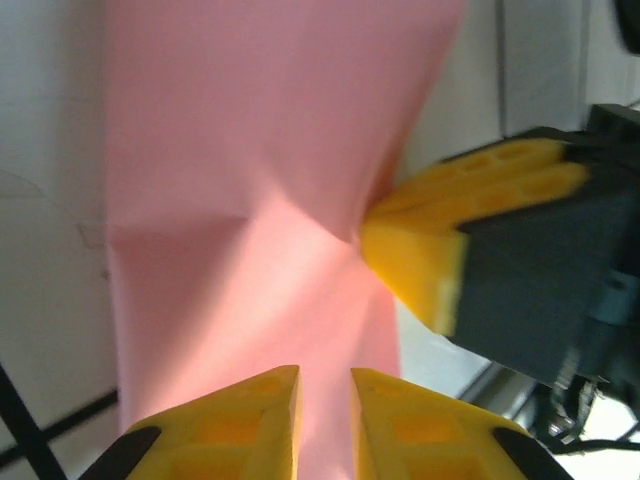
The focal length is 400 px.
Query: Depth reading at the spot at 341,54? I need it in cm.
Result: 11.6cm
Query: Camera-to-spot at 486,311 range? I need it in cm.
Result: 10.5cm
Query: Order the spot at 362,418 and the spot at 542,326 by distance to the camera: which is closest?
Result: The spot at 362,418
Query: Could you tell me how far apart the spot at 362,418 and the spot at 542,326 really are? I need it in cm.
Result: 6.1cm
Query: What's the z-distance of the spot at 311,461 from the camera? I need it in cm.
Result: 13.7cm
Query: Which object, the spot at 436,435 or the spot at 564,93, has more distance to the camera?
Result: The spot at 564,93
